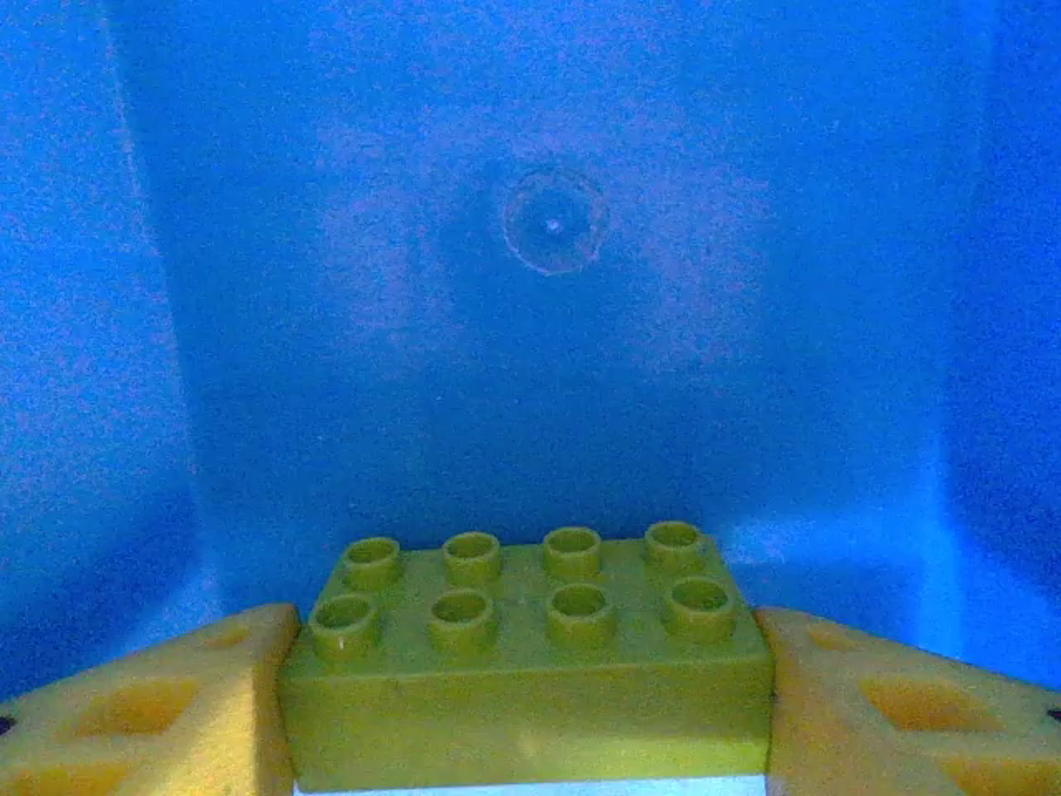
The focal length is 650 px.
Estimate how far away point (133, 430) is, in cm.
9.6
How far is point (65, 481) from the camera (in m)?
0.083
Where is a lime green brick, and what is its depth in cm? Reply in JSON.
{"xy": [576, 655], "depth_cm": 8.1}
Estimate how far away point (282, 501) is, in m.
0.111
